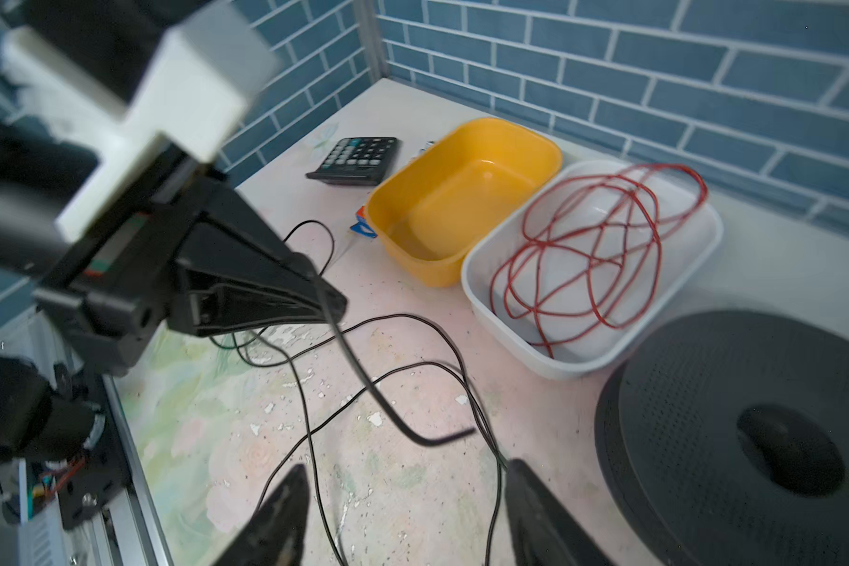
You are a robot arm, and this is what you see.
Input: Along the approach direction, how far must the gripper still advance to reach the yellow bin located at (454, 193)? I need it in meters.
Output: 0.441
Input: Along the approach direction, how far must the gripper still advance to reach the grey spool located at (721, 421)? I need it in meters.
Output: 0.103
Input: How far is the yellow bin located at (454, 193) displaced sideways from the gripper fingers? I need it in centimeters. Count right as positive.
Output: 8.4
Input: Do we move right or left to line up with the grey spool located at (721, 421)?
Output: right
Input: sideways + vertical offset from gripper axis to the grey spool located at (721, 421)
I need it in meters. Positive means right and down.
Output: 0.231, 0.091
